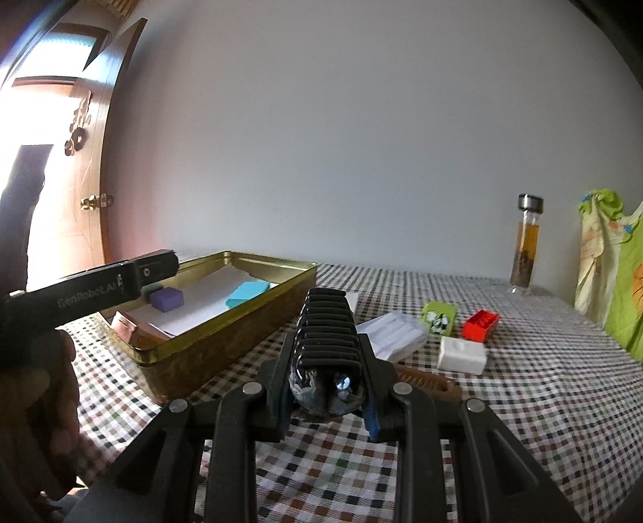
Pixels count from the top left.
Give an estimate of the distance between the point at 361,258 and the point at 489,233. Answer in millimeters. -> 327
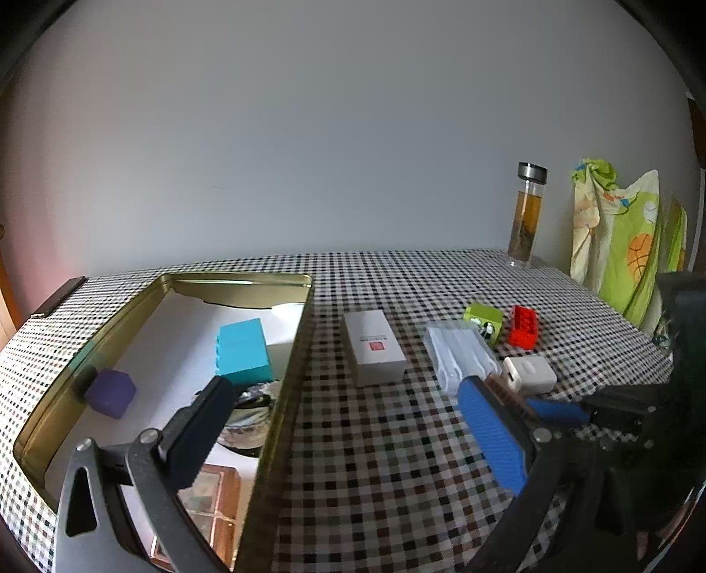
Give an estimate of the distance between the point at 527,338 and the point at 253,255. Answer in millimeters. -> 461
